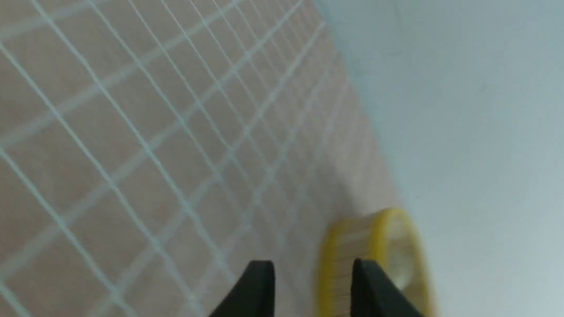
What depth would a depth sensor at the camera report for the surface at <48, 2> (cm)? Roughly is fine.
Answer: around 27 cm
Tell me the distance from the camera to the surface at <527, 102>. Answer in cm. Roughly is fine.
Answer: around 63 cm
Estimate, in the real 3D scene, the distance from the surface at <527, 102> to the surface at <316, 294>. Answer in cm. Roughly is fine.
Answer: around 43 cm
